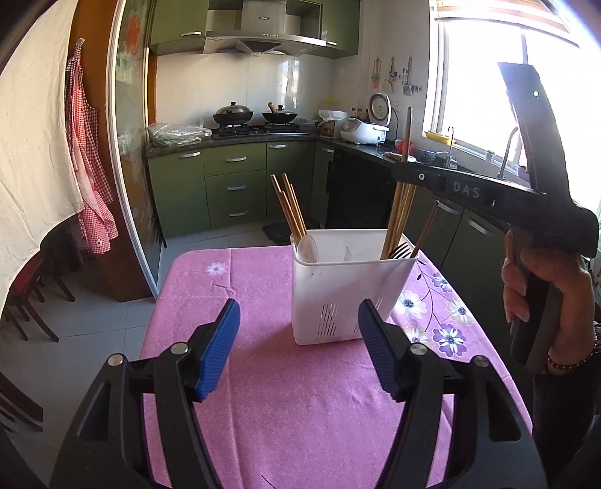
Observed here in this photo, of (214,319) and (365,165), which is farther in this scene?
(365,165)

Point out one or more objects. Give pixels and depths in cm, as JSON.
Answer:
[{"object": "fork", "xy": [398, 250], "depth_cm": 25.6}, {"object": "white utensil caddy", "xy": [348, 290], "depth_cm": 24.8}, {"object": "white spoon", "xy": [308, 248], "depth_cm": 25.7}, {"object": "pink floral tablecloth", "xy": [286, 395], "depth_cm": 24.7}, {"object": "tiled floor", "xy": [113, 312], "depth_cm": 107.1}]

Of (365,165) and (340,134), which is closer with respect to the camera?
(365,165)

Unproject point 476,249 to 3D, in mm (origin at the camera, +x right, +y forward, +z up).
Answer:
(700, 714, -14)

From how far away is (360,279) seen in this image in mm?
240

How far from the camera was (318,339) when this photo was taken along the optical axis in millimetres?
306

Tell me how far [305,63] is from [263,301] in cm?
235.0

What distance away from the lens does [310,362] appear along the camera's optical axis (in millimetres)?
291

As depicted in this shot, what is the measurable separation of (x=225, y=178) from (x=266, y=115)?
2.106 ft

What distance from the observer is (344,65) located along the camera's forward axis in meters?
1.741

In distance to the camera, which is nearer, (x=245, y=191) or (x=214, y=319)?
(x=214, y=319)

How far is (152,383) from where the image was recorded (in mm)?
62

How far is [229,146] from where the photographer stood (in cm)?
147.0

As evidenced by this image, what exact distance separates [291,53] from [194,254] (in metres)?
2.149

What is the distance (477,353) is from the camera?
0.917 feet

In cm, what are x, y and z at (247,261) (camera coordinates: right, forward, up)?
(-10.5, 46.9, -3.1)

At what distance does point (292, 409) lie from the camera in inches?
9.11

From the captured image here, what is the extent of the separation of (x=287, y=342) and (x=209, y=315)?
13.6cm
